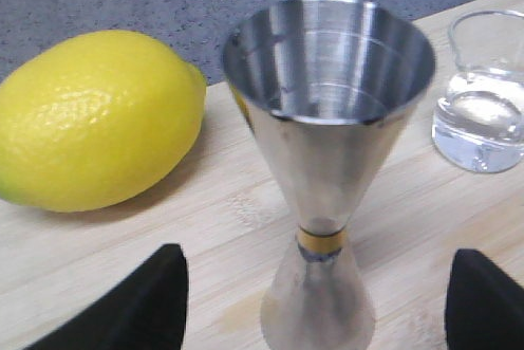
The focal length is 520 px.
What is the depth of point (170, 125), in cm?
20.3
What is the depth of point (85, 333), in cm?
7.7
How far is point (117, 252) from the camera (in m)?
0.208
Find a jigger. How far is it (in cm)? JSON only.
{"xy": [329, 73], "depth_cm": 13.5}
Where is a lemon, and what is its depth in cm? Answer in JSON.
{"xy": [96, 117], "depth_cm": 18.5}
